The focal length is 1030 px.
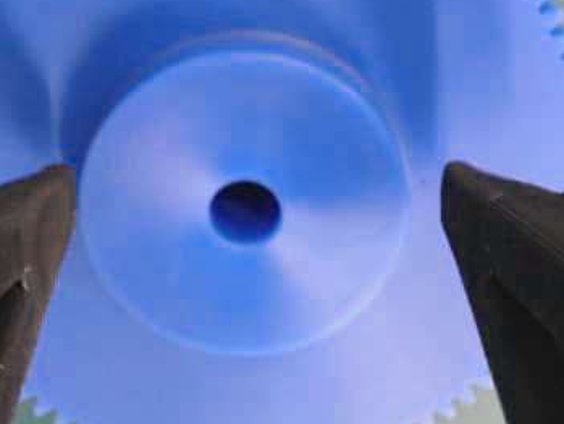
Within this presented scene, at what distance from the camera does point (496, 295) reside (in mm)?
143

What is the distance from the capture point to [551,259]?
0.115m

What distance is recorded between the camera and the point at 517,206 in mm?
132

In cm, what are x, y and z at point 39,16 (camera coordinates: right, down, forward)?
(-4.1, -3.3, 17.1)

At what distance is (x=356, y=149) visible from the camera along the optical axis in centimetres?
17.6

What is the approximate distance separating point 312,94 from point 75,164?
0.043 metres

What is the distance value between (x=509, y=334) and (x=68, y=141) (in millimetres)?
82

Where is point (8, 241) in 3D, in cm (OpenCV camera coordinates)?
(-3.6, 0.4, 13.6)

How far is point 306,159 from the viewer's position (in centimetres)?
17.7

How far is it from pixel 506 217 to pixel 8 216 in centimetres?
6.5

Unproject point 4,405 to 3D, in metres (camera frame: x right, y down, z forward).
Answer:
(-0.037, 0.026, 0.139)

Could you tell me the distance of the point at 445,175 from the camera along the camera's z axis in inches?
6.35

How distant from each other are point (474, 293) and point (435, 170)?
3.9 centimetres

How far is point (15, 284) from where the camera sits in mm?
144

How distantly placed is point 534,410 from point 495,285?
1.9cm

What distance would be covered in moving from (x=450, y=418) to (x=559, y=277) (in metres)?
0.115

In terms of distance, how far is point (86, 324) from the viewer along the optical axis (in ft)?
0.625

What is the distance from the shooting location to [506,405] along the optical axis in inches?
5.44
